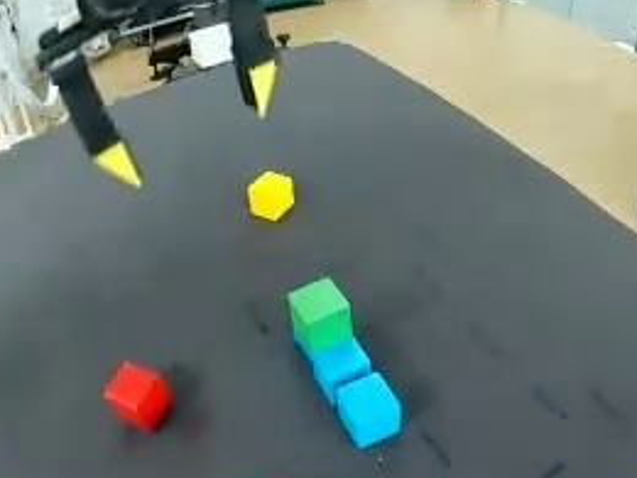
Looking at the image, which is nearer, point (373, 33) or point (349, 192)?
point (349, 192)

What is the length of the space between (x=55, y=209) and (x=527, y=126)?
6.430 feet

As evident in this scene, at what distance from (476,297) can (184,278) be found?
0.246m

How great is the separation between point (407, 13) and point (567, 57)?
1.140 m

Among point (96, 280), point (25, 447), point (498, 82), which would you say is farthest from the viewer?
point (498, 82)

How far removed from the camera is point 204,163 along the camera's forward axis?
58.4cm

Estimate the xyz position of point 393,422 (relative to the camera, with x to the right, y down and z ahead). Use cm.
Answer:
(4.3, 11.0, 29.6)

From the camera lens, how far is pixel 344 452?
301mm

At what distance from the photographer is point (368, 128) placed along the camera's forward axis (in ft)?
2.003

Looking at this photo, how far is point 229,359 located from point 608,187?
1.777m

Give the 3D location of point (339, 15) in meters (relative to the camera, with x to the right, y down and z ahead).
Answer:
(0.061, -1.501, 3.276)

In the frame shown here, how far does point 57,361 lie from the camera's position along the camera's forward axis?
15.24 inches

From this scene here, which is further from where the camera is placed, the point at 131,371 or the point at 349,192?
the point at 349,192

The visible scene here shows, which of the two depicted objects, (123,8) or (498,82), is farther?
(498,82)

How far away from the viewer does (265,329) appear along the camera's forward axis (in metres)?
0.387

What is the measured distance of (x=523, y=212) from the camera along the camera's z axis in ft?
1.527

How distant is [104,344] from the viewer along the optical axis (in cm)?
39.4

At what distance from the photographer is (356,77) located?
0.734 meters

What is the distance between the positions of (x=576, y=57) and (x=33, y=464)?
3.194 m

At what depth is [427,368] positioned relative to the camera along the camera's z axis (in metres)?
0.343

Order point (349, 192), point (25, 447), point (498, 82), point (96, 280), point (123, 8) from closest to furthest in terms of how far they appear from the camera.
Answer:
point (123, 8), point (25, 447), point (96, 280), point (349, 192), point (498, 82)

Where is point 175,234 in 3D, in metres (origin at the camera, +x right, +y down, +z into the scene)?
(-0.140, -0.008, 0.491)

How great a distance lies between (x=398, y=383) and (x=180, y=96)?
0.575 m
